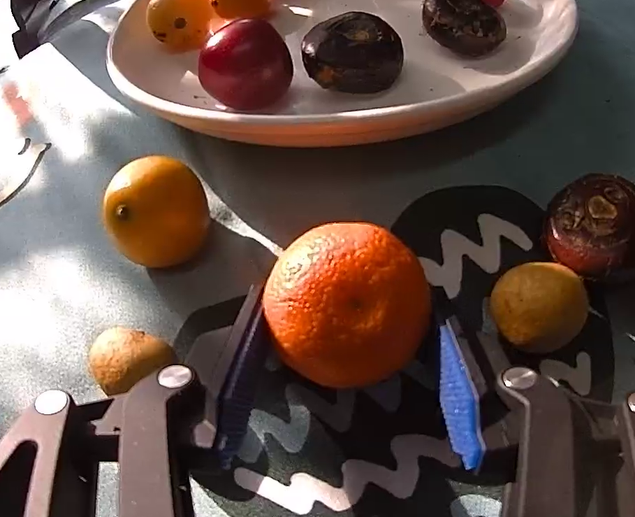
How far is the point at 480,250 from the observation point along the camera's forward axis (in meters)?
0.136

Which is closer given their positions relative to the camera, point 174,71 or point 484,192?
point 484,192

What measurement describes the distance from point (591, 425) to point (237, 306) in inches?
4.25

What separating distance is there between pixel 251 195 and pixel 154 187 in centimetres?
4.4

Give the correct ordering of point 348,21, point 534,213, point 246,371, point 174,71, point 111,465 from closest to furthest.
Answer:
1. point 246,371
2. point 111,465
3. point 534,213
4. point 348,21
5. point 174,71

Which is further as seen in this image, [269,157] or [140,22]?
[140,22]

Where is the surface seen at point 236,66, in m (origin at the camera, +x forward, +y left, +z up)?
(0.155, 0.033, 0.074)

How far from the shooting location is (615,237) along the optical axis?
10.7 centimetres

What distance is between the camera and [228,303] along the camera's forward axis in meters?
0.140

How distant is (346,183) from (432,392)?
0.082 metres

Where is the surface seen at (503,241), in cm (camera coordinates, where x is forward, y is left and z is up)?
(13.6, -6.3, 0.5)

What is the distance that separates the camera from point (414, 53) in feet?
0.614

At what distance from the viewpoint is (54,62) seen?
24.7 cm

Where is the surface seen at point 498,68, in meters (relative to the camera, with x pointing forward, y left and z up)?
(0.171, -0.084, 0.085)

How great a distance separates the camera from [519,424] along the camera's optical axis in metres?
0.070

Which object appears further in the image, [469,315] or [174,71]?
[174,71]

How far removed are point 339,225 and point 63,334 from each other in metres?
0.112

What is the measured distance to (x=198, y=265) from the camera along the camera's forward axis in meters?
0.149

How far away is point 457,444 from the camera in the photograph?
80 mm

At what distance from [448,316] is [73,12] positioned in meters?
0.403

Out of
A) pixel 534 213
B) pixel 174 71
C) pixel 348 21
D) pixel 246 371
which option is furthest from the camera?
pixel 174 71

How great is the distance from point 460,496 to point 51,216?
7.67 inches

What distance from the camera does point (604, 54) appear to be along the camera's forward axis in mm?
176
